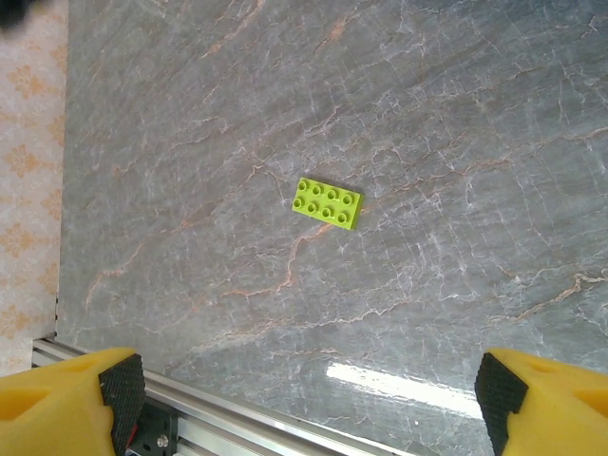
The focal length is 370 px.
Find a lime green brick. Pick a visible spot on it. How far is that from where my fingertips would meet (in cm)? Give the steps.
Where the fingertips would meet: at (309, 364), depth: about 9.3 cm
Lime green brick: at (332, 204), depth: about 32.1 cm
Ahead = object depth - fingertip depth = 32.1 - 9.3 = 22.8 cm
Right of the fingertips: about 2.1 cm
Down from the fingertips: about -5.3 cm
Distance = sqrt(ahead^2 + right^2 + down^2) = sqrt(22.8^2 + 2.1^2 + (-5.3)^2) = 23.5 cm
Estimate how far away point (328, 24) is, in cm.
34.3
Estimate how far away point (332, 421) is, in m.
0.32
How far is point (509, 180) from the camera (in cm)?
25.4
